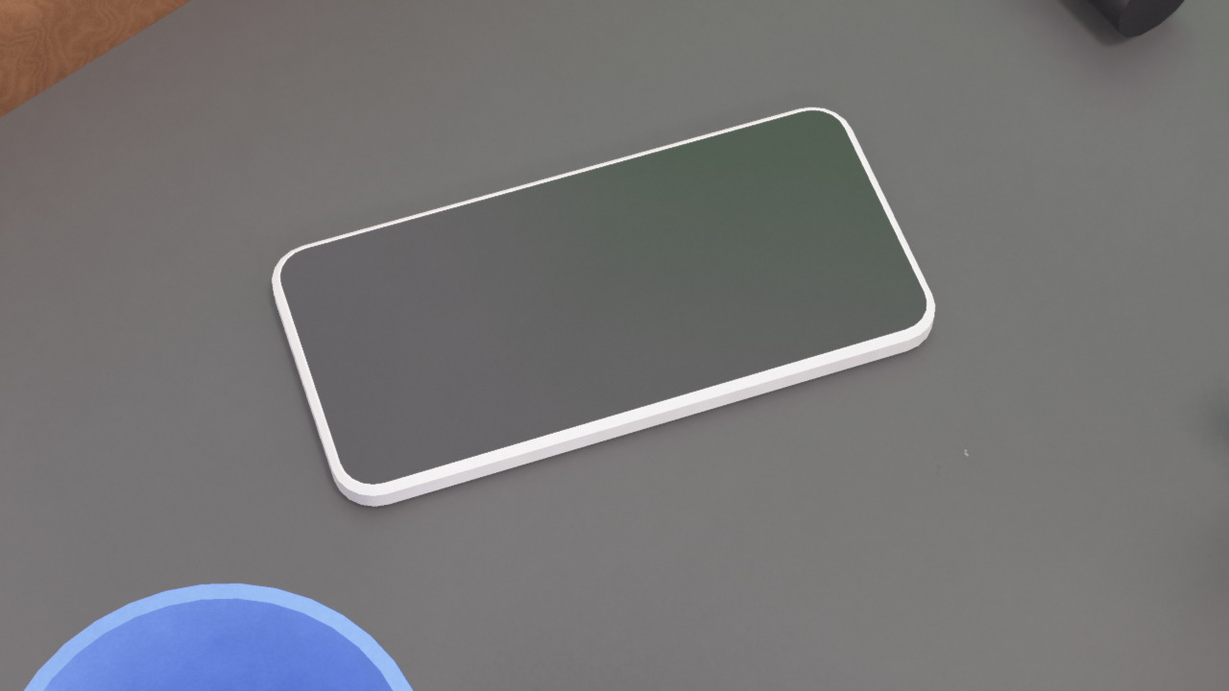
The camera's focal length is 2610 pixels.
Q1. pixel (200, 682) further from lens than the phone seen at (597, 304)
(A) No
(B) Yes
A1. (A)

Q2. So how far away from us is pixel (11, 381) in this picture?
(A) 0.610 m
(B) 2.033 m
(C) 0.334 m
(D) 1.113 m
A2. (A)

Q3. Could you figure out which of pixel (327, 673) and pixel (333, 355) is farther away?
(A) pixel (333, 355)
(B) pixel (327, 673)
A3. (A)

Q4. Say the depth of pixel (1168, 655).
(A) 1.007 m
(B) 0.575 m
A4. (B)

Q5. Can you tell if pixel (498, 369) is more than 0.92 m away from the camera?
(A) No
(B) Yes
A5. (A)

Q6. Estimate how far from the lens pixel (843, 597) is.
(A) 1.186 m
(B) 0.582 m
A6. (B)

